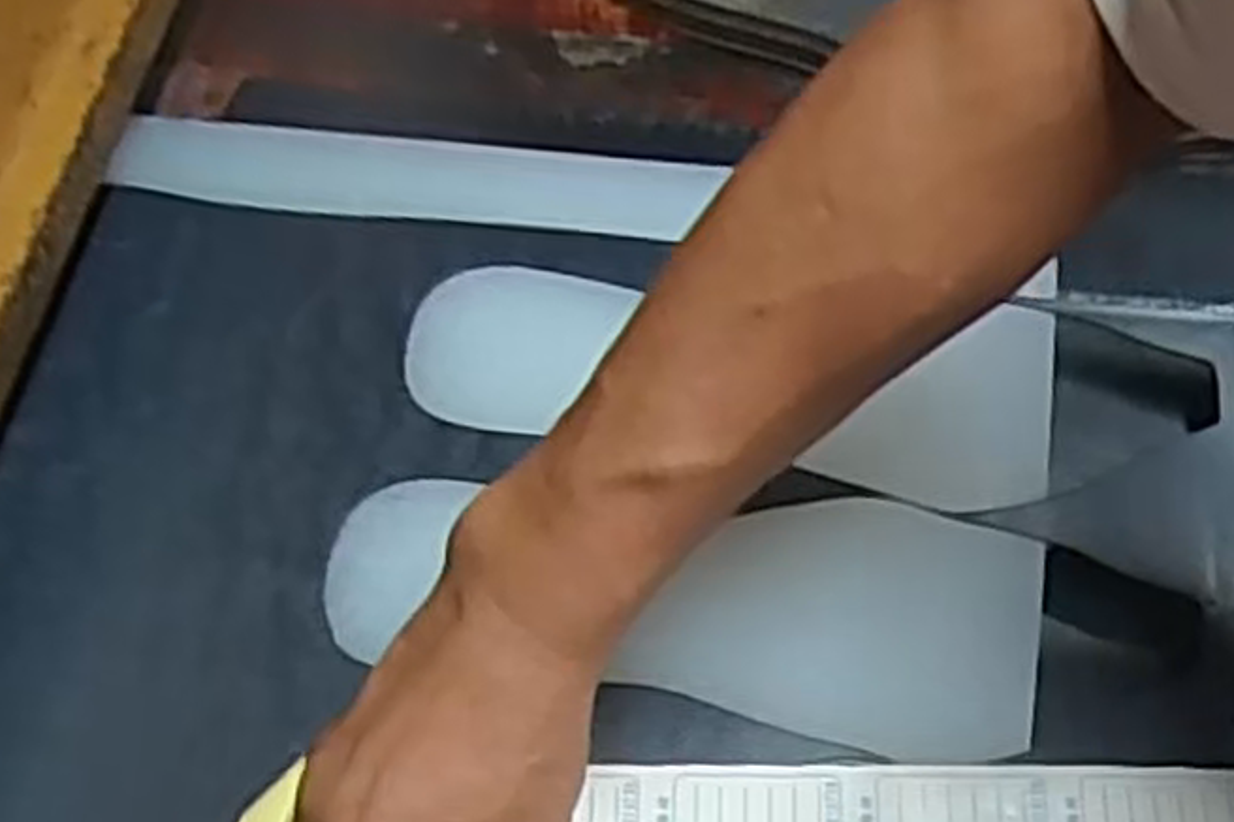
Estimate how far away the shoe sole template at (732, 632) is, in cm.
53.5
